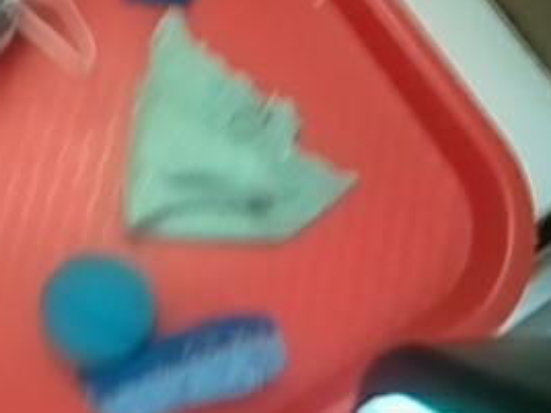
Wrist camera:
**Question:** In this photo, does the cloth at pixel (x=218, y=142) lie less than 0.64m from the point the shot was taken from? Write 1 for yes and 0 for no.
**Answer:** 1

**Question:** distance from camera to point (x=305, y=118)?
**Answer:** 0.291m

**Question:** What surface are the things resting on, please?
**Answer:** A red plastic tray

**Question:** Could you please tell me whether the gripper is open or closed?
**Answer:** I'm afraid it isn't clear, as only a dark, blurry part that may be the gripper shows at the bottom right.

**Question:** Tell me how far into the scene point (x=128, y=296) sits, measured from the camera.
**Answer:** 0.235m

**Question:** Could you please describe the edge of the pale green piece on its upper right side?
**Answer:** It is jagged and uneven, as if it were torn or cut in a zigzag.

